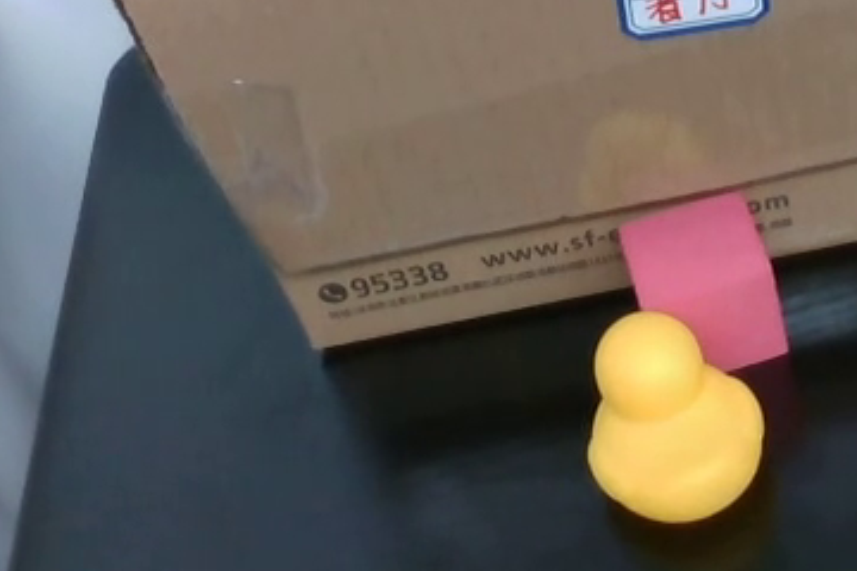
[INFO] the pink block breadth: 3.6 cm
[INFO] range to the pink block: 39.9 cm
